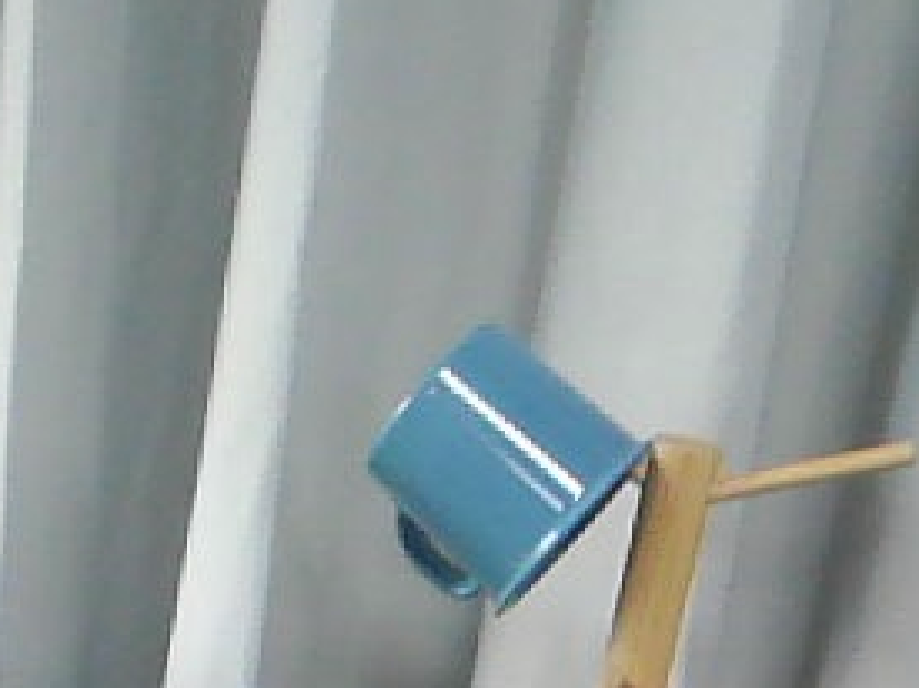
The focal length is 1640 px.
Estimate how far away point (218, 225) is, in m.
0.69
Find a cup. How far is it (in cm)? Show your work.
Location: (499, 455)
Edges: (407, 398), (571, 541)
Size in the image = √((571 - 407)² + (541 - 398)²) = 218 px
Real size ≈ 7.0 cm
Distance from the camera = focal length × real size / size in the image = 1640 × 7.0 / 218 = 52.7 cm
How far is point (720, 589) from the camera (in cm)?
63.9
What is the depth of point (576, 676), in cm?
65.2
